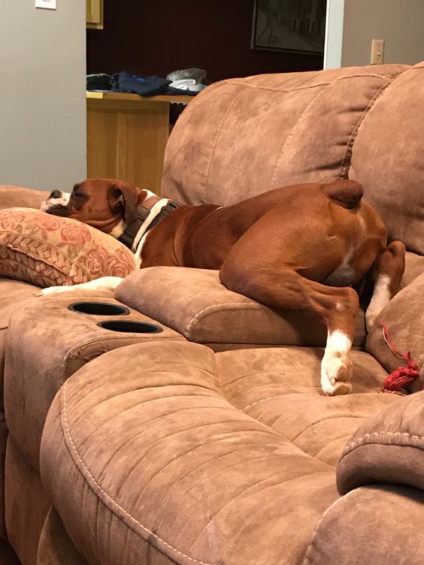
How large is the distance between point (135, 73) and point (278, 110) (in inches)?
177

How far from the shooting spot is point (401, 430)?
3.08ft

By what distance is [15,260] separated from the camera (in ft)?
8.88

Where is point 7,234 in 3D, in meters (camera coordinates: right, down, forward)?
(-0.69, -0.16, 2.70)

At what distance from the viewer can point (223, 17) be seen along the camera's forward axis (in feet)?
24.6

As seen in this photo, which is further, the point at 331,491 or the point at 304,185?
the point at 304,185

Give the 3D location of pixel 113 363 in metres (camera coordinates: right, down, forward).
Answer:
(-0.21, 0.17, 1.69)

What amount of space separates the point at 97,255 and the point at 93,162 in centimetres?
328

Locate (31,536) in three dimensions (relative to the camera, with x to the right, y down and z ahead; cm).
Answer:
(-44, 62, 195)

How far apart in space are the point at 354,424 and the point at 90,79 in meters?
4.76

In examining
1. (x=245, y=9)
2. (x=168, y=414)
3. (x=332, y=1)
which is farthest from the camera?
(x=245, y=9)

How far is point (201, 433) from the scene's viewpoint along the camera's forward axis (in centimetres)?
137

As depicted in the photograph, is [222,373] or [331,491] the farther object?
[222,373]

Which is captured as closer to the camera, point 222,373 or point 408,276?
point 222,373

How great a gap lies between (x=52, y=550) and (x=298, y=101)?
1751 mm

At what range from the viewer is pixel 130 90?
588cm

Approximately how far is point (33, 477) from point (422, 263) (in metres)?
1.20

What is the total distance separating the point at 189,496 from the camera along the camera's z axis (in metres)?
1.19

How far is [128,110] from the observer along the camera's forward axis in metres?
6.00

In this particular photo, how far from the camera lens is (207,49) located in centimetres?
748

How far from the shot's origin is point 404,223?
231 centimetres

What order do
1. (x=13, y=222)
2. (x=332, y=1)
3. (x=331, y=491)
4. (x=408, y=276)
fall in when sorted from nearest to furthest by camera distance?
(x=331, y=491), (x=408, y=276), (x=13, y=222), (x=332, y=1)

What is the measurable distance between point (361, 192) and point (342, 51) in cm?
235
